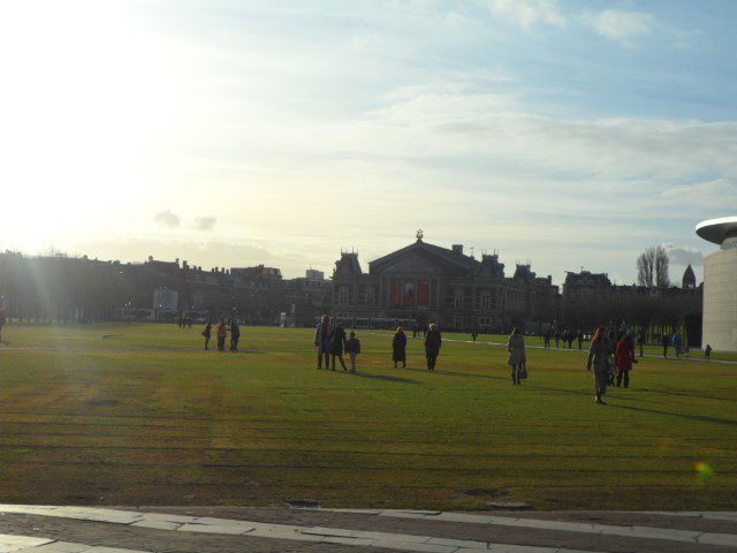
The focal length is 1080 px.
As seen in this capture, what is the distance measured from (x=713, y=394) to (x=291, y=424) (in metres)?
16.2

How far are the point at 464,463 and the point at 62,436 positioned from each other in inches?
265

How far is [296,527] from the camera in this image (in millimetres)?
10773

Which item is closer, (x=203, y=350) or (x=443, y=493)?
(x=443, y=493)

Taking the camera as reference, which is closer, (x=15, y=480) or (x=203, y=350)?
(x=15, y=480)

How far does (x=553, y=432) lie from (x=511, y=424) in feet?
4.31

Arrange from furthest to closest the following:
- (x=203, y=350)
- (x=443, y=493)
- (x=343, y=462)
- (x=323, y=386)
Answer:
(x=203, y=350), (x=323, y=386), (x=343, y=462), (x=443, y=493)

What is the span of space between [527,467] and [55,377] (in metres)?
19.6

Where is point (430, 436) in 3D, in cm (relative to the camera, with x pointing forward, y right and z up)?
(1855, 106, -273)

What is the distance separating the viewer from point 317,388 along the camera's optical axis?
95.2 ft

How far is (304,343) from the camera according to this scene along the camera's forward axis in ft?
246

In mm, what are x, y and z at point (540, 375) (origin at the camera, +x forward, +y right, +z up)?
(40438, 6428, -3676)

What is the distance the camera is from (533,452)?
1683 cm

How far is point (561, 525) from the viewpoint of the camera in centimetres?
1097

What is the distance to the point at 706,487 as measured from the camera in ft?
45.1

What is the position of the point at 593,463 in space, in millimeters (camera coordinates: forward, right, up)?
(15719, 3267, -2716)

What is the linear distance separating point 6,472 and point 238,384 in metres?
16.5

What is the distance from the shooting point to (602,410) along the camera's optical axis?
24.2 metres

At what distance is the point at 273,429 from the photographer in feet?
63.1

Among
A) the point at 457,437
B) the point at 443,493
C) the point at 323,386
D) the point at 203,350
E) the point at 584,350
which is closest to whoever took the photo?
the point at 443,493

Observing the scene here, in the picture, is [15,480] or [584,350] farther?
[584,350]

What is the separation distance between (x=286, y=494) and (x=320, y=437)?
17.3 feet

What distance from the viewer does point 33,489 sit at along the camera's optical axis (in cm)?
1286
